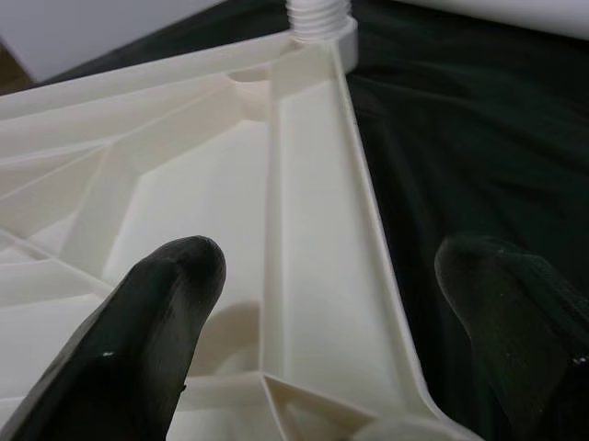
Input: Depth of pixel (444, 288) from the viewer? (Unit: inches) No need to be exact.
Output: 4 inches.
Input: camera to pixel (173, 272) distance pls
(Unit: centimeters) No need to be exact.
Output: 7 centimeters.
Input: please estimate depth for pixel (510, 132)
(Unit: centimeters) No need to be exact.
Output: 25 centimeters.
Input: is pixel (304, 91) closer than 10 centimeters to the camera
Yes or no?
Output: No.
